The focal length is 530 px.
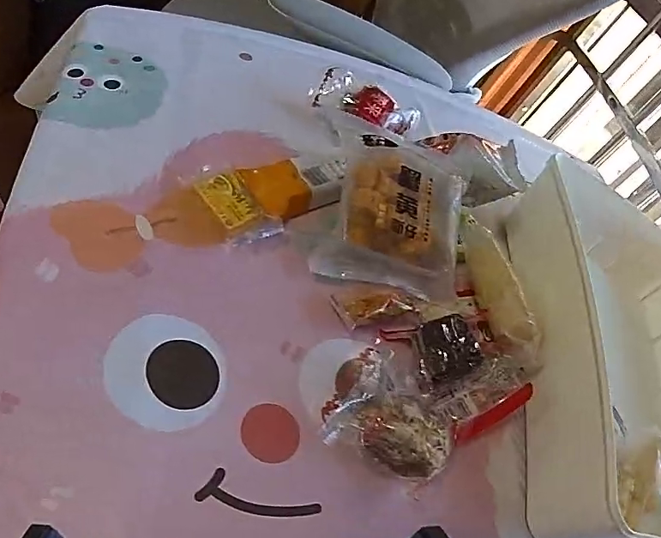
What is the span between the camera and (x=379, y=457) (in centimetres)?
27.9

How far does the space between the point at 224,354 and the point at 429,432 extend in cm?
12.6

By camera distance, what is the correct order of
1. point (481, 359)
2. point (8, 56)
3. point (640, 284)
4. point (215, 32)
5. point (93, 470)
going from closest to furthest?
point (93, 470)
point (481, 359)
point (215, 32)
point (640, 284)
point (8, 56)

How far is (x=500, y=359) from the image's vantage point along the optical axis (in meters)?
0.34

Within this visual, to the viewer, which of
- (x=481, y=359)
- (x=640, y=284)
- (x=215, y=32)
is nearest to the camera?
(x=481, y=359)

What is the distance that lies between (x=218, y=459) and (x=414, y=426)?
0.11 meters

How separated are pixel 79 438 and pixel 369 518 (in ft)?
0.55

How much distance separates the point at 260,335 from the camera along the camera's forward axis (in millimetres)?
310

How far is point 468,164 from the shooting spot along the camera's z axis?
16.02 inches

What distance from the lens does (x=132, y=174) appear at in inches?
13.37

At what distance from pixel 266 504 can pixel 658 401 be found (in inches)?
17.44

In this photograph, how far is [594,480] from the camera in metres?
0.27

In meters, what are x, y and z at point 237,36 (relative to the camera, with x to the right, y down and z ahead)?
(-0.080, -0.237, 0.489)

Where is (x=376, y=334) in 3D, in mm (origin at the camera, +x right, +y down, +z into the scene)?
(31, 42, 346)

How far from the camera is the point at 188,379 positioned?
27.6 centimetres

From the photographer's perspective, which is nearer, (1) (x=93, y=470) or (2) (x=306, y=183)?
(1) (x=93, y=470)

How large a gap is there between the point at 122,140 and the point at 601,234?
0.45m

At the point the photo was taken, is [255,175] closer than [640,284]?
Yes

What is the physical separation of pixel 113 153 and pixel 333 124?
7.35 inches

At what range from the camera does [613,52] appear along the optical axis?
798 mm

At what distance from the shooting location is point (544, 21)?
1.957ft

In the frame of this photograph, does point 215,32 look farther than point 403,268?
Yes

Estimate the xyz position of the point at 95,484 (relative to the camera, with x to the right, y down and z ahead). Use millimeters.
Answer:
(-115, 103, 224)
